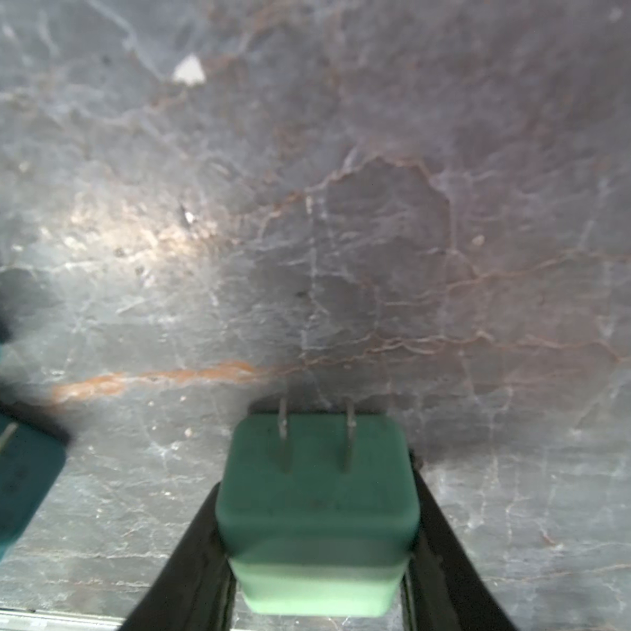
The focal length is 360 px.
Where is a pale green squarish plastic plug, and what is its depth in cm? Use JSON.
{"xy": [316, 504], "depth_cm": 7.5}
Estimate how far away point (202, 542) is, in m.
0.077
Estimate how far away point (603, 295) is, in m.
0.072
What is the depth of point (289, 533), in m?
0.074
